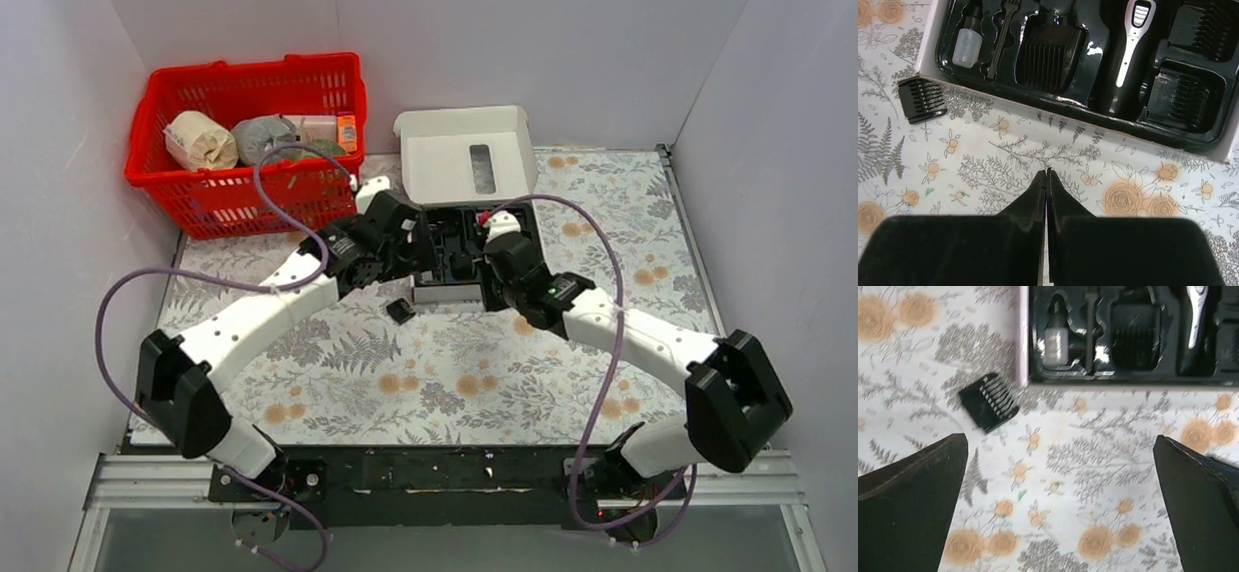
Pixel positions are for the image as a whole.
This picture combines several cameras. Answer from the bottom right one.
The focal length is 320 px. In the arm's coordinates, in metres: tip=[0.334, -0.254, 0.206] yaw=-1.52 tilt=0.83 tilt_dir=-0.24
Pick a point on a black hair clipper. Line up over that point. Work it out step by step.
Black hair clipper: at (1195, 286)
Spot straight below the gripper: (1008, 406)
Error right in the picture ≈ 0.170 m
Error up in the picture ≈ 0.117 m
Picture right, in the arm's axes = (cos(yaw), sin(yaw)) = (cos(-1.52), sin(-1.52)) = (0.051, -0.999)
Picture up, in the arm's axes = (-sin(yaw), cos(yaw)) = (0.999, 0.051)
Move = error right × picture right + error up × picture up = 0.170 × (0.051, -0.999) + 0.117 × (0.999, 0.051) = (0.126, -0.164) m
New position = tip + move = (0.334, -0.254) + (0.126, -0.164) = (0.460, -0.418) m
Distance to move = √(0.126² + (-0.164)²) = 0.207 m
Lined up before the move (within 0.02 m)? 0.207 ≥ 0.02, so no
